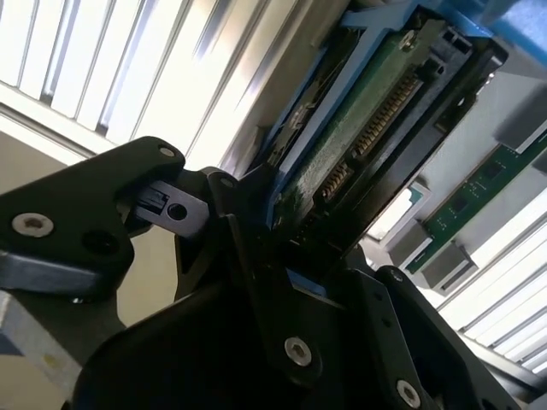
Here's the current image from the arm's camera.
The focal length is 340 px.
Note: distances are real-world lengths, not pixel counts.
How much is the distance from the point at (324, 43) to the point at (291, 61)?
2.5 cm
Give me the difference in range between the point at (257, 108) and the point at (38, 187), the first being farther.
15.6 cm
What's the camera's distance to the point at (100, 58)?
22.5 cm
